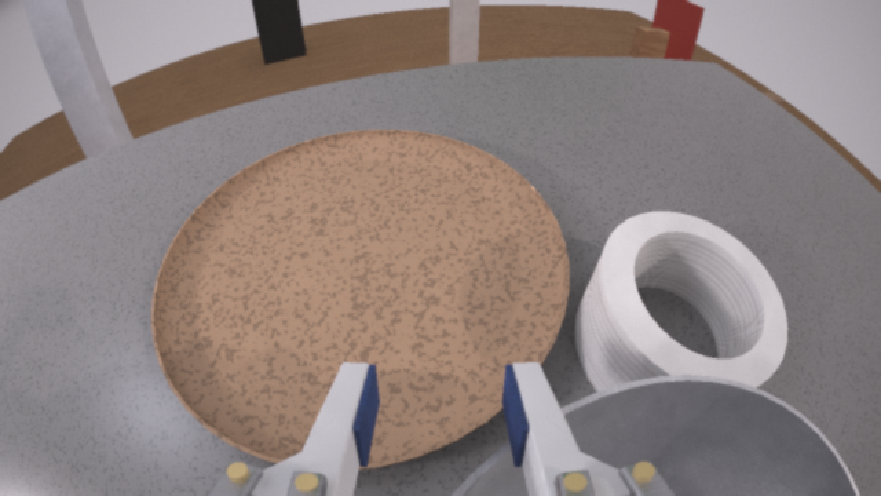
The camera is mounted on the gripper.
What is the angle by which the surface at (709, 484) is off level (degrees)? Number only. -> 51
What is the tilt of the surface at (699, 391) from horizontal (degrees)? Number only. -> 83
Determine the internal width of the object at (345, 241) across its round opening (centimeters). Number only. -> 25
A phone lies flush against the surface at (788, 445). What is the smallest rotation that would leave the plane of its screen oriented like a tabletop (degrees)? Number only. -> 76
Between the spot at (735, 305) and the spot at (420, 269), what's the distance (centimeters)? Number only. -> 18
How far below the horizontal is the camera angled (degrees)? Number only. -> 47
